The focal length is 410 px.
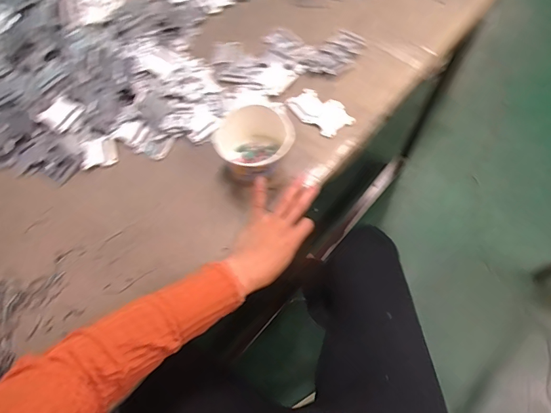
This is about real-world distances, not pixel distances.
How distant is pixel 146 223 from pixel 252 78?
27.7 cm

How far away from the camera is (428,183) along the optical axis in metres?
1.445

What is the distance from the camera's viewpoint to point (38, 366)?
0.353m

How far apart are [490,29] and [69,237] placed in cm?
183.4

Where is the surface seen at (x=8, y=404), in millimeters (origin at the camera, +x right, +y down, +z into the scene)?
(-200, 149, 304)

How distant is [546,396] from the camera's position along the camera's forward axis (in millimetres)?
1108

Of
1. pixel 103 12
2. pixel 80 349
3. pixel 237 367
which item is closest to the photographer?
pixel 80 349

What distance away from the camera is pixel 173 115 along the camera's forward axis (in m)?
0.595

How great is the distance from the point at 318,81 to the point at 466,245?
3.103 feet

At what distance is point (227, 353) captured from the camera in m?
1.076

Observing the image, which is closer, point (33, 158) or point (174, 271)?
point (174, 271)

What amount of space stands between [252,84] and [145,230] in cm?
27.6

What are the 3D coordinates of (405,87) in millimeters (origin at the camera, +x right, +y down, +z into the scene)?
(201, -184, 627)

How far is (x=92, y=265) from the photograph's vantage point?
52.3 cm

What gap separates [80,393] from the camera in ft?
1.173

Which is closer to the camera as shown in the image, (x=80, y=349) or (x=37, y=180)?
(x=80, y=349)

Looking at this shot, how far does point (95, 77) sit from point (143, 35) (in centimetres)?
9.9

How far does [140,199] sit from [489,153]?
146.7 centimetres

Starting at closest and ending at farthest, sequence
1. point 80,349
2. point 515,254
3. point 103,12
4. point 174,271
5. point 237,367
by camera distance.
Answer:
point 80,349 < point 174,271 < point 103,12 < point 237,367 < point 515,254

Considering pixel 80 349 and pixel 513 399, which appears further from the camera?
pixel 513 399

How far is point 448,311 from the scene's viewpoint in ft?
4.082

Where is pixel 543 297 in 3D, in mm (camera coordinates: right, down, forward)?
(843, 288, 1274)

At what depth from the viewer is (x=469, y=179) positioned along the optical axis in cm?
144.4
